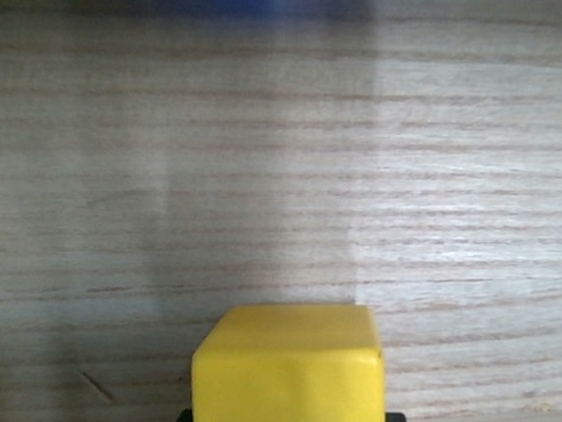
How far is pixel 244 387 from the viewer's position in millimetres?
130

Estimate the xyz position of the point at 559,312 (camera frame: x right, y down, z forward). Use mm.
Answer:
(104, 38, 186)

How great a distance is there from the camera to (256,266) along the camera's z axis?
0.185 meters

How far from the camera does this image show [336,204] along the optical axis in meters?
0.182

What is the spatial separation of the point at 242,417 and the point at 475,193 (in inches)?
4.29

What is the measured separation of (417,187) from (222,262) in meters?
0.072

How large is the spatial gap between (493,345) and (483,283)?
0.025m

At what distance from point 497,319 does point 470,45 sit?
0.319 ft

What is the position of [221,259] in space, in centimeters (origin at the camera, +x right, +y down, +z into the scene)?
(-2.0, 1.7, 18.5)

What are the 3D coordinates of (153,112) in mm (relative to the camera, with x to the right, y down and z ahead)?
(-41, -32, 179)

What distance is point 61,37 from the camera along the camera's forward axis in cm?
17.6

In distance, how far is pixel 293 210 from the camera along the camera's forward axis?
182mm

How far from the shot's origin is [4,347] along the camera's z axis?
19.1cm

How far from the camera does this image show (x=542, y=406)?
19.1 centimetres

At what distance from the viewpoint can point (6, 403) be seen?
19.4 centimetres

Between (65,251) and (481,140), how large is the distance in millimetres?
147

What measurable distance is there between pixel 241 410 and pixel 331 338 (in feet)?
0.099

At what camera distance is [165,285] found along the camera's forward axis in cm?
18.7
